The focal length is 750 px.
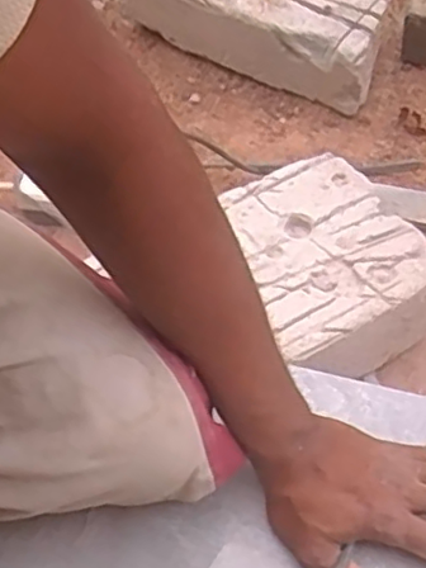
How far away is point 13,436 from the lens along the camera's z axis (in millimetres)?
407

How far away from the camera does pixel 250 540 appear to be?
49.2 centimetres

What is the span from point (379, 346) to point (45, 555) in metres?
0.335

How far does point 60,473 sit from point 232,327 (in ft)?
0.392

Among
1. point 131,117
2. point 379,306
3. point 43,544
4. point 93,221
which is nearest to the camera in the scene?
point 131,117

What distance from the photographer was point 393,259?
0.659 m

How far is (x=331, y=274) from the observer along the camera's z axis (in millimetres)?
659

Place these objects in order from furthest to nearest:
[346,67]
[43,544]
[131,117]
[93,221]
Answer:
[346,67] > [43,544] > [93,221] > [131,117]

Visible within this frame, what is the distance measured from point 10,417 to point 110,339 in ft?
0.216

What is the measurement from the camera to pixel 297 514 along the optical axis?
1.534ft

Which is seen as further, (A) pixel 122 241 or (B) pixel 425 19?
(B) pixel 425 19

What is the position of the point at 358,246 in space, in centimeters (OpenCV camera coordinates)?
(13.3, -3.4, 67.2)

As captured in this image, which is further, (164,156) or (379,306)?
(379,306)

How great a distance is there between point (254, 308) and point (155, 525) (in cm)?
17.6

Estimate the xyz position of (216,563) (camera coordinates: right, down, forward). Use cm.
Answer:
(0.3, 18.3, 48.3)

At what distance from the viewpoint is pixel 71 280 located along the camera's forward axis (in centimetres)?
43.6

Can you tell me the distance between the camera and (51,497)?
41.3cm

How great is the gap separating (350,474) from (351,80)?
584 millimetres

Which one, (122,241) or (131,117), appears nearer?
(131,117)

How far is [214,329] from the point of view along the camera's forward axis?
1.342 ft

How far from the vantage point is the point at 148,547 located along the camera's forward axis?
0.494m

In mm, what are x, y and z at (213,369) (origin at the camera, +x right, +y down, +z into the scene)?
(1, 50, 432)

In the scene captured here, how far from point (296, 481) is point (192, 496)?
68 mm
